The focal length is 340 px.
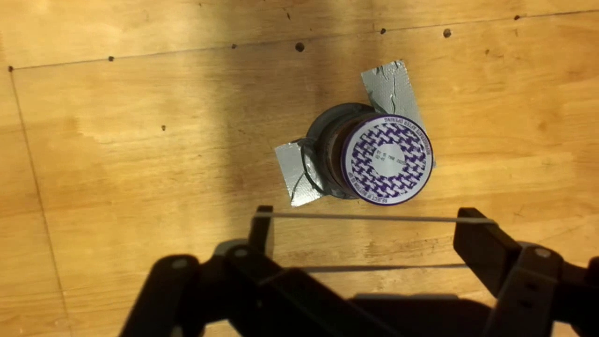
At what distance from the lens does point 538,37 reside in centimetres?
37.1

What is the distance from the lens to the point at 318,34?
1.191 ft

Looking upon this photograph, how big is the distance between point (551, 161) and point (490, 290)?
0.34 meters

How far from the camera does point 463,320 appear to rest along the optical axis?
0.283 feet

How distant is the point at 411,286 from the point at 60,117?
42.9cm

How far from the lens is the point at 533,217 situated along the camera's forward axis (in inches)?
15.54

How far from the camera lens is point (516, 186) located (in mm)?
390

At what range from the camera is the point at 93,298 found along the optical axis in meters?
0.38

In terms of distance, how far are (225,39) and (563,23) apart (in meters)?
0.36

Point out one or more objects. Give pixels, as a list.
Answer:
- elastic band [328,216]

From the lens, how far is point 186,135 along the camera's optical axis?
0.37 metres

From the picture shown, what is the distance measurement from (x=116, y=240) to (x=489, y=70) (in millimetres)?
447

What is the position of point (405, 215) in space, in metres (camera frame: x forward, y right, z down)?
(0.391, 0.119, 0.051)

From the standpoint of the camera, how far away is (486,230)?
135mm

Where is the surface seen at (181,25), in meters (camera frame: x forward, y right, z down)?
(0.356, -0.123, -0.150)

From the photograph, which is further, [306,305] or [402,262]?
[402,262]

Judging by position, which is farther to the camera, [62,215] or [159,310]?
[62,215]

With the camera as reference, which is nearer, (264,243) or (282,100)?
(264,243)
